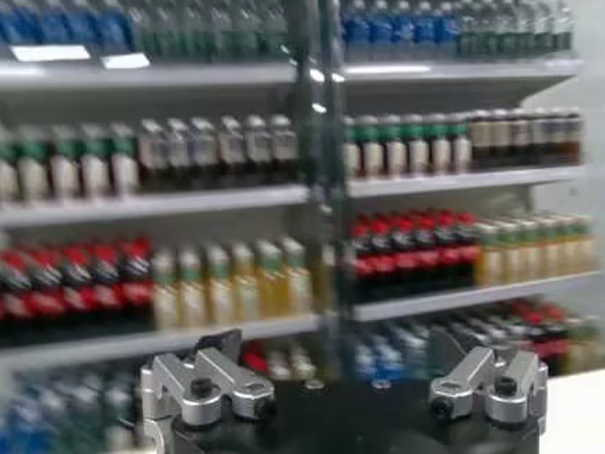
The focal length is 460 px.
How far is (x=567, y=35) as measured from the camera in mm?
1501

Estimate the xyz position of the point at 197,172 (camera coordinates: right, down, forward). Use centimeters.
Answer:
(-28.6, -14.9, 126.7)

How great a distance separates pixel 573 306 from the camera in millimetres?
1611

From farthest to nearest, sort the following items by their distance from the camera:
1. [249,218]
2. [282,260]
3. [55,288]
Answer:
[249,218] > [282,260] > [55,288]

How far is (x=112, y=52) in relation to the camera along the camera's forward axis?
3.920 ft

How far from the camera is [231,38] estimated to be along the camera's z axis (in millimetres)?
1273

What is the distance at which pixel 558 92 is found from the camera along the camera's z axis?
1610mm

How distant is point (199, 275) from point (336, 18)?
2.534 feet

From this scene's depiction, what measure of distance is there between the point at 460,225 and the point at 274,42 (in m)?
0.782

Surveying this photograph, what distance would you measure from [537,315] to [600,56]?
2.794 ft

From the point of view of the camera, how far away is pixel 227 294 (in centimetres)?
126.1

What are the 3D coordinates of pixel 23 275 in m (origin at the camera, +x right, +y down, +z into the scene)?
(-0.700, 0.122, 1.160)

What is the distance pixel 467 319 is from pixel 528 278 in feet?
0.849

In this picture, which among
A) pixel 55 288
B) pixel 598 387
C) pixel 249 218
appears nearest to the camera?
pixel 598 387

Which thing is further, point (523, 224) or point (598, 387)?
point (523, 224)

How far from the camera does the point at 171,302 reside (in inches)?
48.37

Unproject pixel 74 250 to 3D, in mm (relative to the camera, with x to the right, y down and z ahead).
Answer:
(-614, 64, 1249)

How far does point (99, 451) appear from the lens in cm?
119.1

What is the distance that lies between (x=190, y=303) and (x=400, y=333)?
2.196 ft

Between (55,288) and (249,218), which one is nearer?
(55,288)

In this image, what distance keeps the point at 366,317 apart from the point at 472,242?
1.388ft

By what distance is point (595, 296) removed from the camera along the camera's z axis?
153.4 cm

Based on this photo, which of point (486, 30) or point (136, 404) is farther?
point (486, 30)
